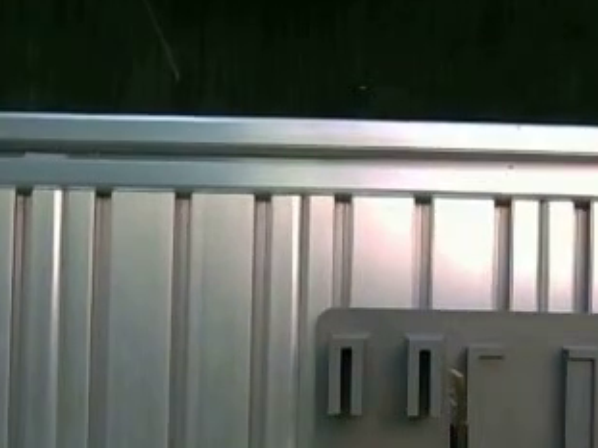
[INFO] deeper of pixel [41, 152] and pixel [79, 60]: pixel [79, 60]
[INFO] pixel [362, 245] depth (centimeters): 38
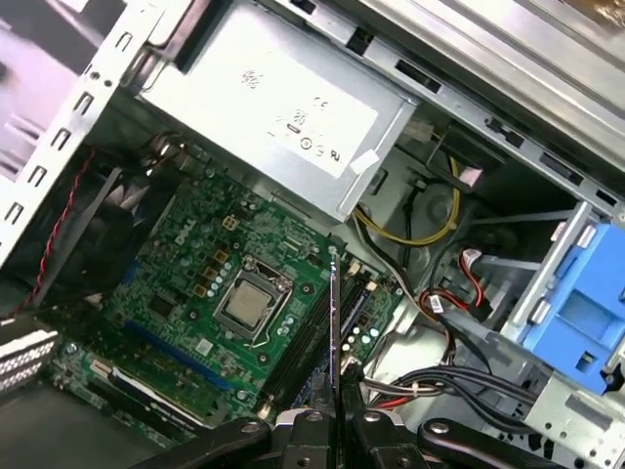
[INFO] deeper of pixel [368, 436] and pixel [419, 302]: pixel [419, 302]
[INFO] pixel [432, 449] depth (centimeters): 9
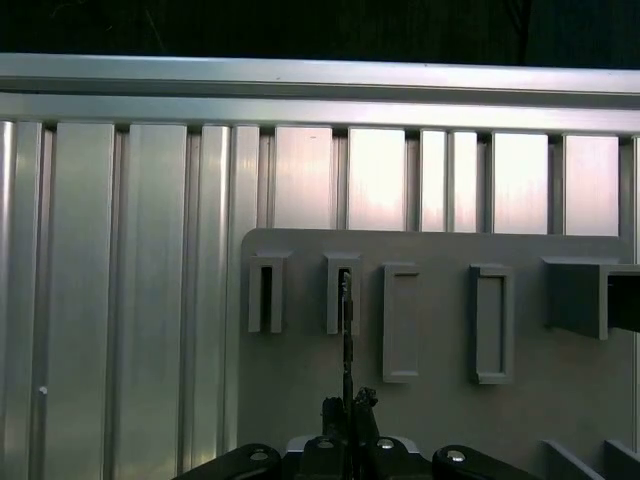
[INFO] pixel [466, 76] depth (centimeters): 22
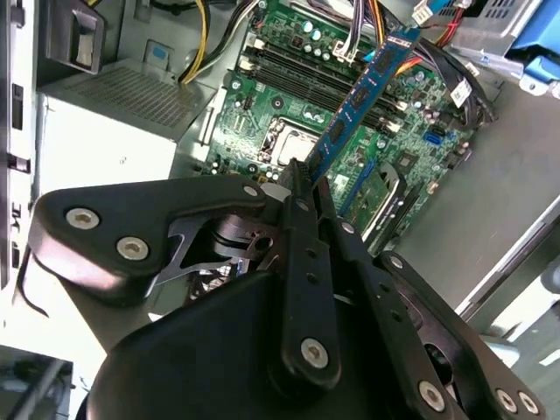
[INFO] pixel [434, 33] depth (centimeters): 27
